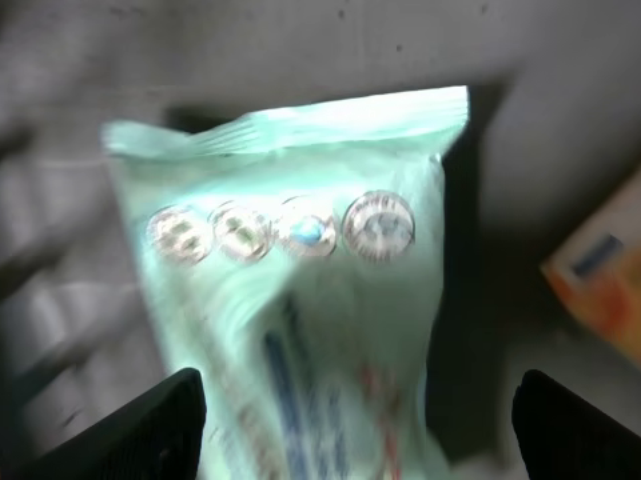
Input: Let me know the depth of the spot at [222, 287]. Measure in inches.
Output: 4.2 inches
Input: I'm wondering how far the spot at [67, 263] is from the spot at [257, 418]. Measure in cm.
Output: 7.7 centimetres
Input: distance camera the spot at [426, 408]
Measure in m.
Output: 0.133 metres
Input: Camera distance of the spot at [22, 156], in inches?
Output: 5.1 inches
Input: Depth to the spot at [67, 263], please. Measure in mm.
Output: 138 millimetres
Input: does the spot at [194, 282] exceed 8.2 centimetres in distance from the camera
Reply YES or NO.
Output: YES
